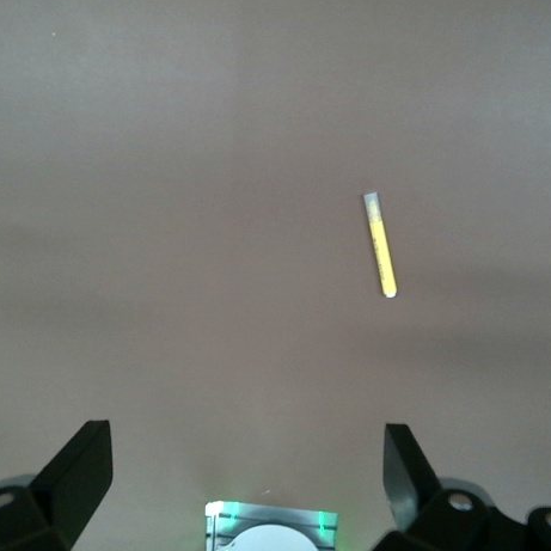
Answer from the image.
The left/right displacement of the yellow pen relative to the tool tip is 5.2 in to the right.
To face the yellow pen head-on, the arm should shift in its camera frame up.
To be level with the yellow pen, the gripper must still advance 16.2 in.
